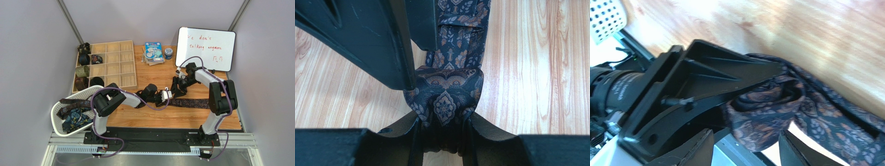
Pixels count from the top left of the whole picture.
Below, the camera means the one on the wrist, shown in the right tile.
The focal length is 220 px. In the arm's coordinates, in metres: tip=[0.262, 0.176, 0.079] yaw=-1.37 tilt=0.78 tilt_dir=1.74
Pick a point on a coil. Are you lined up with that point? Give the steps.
Coil: at (770, 108)
Going straight down, the gripper lands at: (794, 90)
Error right in the picture ≈ -0.004 m
Error up in the picture ≈ -0.005 m
Picture right, in the arm's axes = (cos(yaw), sin(yaw)) = (cos(-1.37), sin(-1.37)) = (0.199, -0.980)
Picture up, in the arm's axes = (-sin(yaw), cos(yaw)) = (0.980, 0.199)
Move = error right × picture right + error up × picture up = -0.004 × (0.199, -0.980) + (-0.005) × (0.980, 0.199) = (-0.006, 0.003) m
Target = tip + move = (0.262, 0.176) + (-0.006, 0.003) = (0.256, 0.179) m
Length of the move = √((-0.006)² + 0.003²) = 0.007 m
Lined up (within 0.02 m)? 0.007 < 0.02, so yes
